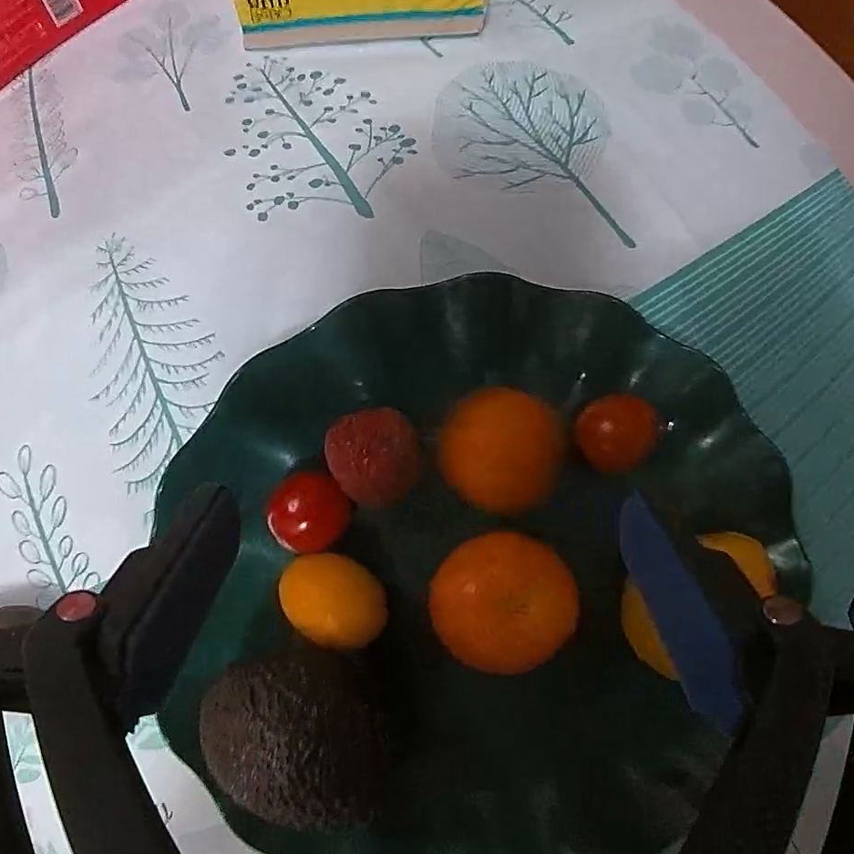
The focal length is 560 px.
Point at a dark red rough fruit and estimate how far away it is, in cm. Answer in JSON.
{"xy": [373, 449], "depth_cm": 17.2}
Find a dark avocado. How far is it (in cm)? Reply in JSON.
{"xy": [292, 729], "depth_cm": 11.9}
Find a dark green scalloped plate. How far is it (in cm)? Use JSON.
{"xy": [540, 787], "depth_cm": 15.3}
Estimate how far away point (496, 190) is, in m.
0.242
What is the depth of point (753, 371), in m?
0.214
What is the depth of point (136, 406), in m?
0.207
